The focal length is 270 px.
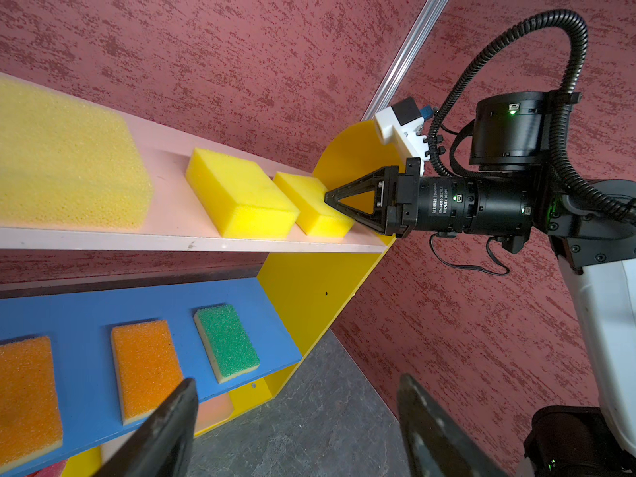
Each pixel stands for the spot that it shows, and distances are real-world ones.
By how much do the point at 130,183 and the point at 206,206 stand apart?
70mm

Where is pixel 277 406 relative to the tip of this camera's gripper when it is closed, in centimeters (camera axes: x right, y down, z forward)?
(-8.1, 28.4, 47.4)

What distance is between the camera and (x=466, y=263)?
687mm

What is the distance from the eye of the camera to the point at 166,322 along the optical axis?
38.9cm

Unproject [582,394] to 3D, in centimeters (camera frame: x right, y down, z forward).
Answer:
(50.8, 28.2, 56.4)

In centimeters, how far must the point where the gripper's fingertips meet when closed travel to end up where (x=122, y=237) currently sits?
13.3

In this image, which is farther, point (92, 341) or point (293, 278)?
point (293, 278)

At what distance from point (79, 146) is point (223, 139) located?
451mm

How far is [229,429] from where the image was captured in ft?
1.589

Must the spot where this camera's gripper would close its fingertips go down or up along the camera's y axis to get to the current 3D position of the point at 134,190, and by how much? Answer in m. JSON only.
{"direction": "up", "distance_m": 0.076}

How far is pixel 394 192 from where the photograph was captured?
11.15 inches

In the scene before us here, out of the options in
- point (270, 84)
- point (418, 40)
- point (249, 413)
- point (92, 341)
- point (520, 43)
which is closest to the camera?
point (92, 341)

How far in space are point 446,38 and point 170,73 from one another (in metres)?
0.681

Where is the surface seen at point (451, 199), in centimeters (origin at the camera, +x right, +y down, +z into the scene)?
(13.0, -3.6, 27.7)

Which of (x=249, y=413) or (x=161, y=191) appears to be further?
(x=249, y=413)

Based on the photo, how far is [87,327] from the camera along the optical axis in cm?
34.2

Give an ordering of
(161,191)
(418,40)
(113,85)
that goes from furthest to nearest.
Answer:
(418,40) → (113,85) → (161,191)

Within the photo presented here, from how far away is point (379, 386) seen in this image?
825 millimetres

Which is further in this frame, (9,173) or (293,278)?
(293,278)

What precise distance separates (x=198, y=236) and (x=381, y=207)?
19.0 cm

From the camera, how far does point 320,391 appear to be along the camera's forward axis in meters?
0.657

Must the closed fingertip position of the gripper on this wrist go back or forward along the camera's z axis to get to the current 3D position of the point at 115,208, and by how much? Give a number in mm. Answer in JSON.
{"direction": "forward", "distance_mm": 50}

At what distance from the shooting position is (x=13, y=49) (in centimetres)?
30.8

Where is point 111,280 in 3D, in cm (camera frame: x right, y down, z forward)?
(-49.0, 9.2, 59.6)

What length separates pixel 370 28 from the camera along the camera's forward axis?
2.104 ft

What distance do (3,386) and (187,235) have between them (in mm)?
270

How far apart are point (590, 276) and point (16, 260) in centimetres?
82.8
